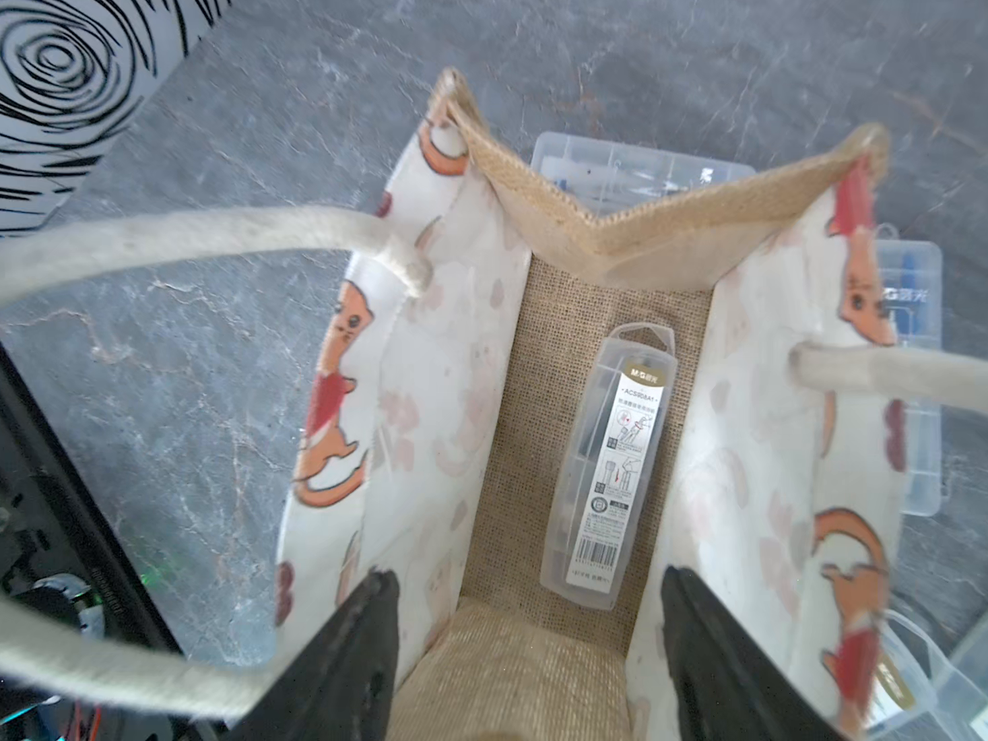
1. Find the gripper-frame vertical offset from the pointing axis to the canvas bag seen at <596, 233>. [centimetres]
5.4 cm up
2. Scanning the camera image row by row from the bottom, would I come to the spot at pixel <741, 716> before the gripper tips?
yes
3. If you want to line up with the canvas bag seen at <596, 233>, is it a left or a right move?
right
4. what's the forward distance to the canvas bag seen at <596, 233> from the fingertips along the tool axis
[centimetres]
6.5 cm
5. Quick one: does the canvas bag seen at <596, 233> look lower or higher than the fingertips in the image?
higher
